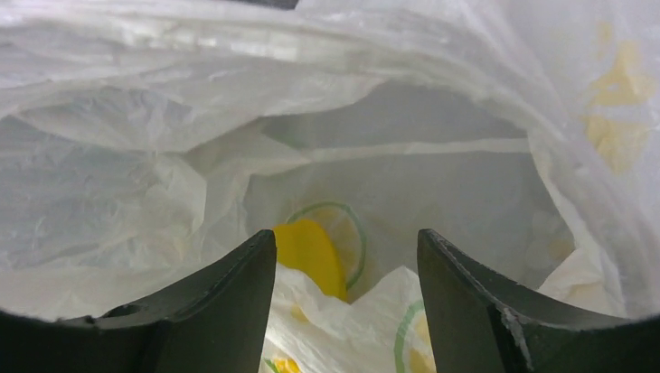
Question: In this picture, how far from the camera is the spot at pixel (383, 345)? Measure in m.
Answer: ~0.183 metres

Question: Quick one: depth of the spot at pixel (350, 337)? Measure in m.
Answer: ~0.186 metres

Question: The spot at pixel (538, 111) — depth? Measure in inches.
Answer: ~8.5 inches

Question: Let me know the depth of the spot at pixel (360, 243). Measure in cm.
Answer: ~25.0 centimetres

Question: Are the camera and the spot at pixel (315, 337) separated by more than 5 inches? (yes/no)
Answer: yes

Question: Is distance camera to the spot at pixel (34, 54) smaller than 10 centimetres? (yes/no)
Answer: no

